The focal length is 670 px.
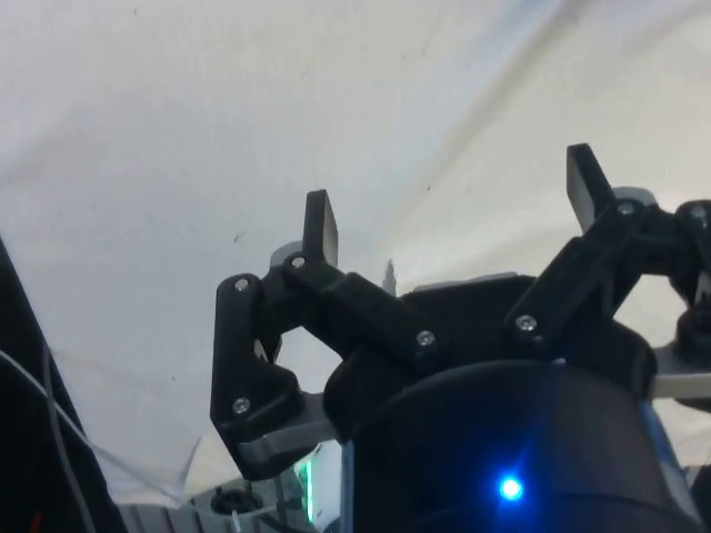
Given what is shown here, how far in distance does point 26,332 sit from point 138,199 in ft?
0.752

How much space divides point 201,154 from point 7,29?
17.5cm

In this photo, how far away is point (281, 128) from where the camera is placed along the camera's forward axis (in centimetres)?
59.1

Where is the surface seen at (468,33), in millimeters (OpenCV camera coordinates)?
(88, -196, 544)

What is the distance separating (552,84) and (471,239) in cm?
16.6

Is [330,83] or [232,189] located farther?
[232,189]

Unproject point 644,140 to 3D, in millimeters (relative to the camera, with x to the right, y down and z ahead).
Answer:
(257, -123, 609)

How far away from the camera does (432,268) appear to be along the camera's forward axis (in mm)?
693

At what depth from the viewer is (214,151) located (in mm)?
603

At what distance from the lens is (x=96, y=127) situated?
1.920 feet

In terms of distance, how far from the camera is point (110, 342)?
750 mm

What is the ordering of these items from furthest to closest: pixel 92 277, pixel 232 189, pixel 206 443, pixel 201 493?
1. pixel 201 493
2. pixel 206 443
3. pixel 92 277
4. pixel 232 189

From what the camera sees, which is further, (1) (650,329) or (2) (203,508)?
(2) (203,508)

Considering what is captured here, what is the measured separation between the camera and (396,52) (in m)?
0.552

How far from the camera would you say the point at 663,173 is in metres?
0.631

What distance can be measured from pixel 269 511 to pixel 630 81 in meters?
0.720

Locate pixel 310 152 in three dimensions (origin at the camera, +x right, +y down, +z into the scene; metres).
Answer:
(-0.043, -0.113, 0.606)

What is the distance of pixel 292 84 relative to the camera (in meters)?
0.566

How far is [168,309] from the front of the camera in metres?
0.721

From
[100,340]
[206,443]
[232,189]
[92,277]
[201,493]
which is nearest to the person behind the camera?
[232,189]

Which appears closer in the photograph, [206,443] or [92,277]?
[92,277]

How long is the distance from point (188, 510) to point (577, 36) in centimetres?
81.1

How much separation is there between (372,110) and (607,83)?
199mm
